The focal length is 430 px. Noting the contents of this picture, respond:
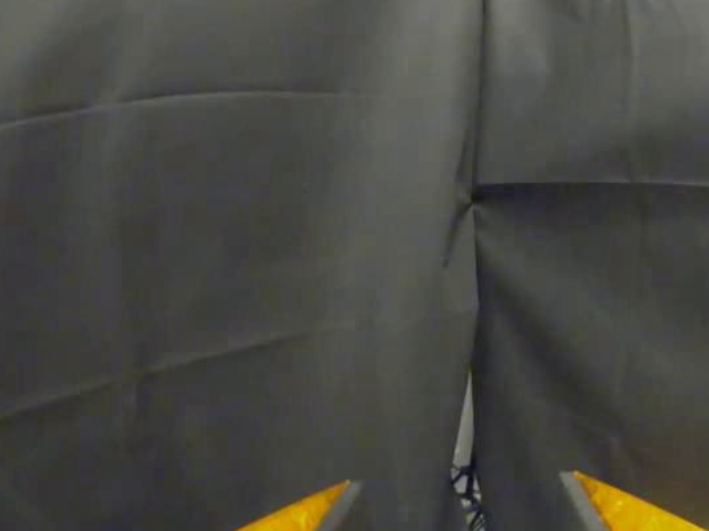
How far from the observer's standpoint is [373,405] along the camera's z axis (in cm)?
63.3

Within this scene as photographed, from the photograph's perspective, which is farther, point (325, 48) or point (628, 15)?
point (325, 48)

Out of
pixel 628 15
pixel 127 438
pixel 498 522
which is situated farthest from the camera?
pixel 498 522

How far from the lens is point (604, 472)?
1.629 ft

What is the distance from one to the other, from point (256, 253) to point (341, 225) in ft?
0.418

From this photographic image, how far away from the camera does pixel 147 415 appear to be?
0.543m

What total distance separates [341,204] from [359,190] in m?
0.036

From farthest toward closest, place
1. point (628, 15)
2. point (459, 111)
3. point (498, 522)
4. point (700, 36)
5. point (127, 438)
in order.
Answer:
point (498, 522), point (459, 111), point (127, 438), point (628, 15), point (700, 36)

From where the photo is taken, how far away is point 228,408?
579mm

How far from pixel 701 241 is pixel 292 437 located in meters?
0.646

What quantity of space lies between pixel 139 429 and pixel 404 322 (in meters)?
0.458

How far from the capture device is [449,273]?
653 mm

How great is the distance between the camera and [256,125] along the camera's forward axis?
1.824ft

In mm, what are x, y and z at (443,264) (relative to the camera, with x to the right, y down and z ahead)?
(137, -3, 644)

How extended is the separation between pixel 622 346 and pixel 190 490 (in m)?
0.710

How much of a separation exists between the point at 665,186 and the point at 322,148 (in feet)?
1.494

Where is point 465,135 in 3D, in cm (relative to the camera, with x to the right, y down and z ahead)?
(16.8, -24.2, 63.9)

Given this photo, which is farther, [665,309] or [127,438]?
[127,438]

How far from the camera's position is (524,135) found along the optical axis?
57.5 cm

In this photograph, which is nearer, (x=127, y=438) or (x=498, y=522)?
(x=127, y=438)

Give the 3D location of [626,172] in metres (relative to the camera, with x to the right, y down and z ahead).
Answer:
(0.328, -0.143, 0.437)

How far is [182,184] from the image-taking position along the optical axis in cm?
53.6

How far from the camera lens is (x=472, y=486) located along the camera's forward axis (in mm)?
756
